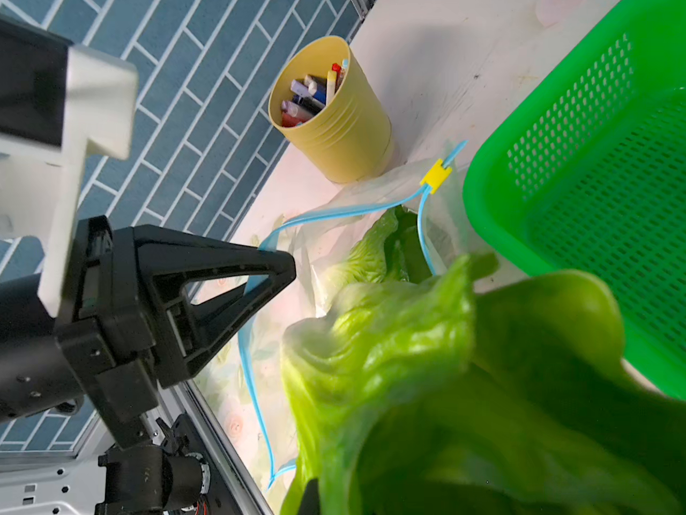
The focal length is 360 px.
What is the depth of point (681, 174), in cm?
32.6
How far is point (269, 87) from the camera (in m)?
0.66
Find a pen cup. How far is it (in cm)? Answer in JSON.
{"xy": [344, 138], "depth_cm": 41.9}
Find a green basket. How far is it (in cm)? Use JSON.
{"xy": [605, 188], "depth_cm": 35.4}
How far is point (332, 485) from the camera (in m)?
0.07
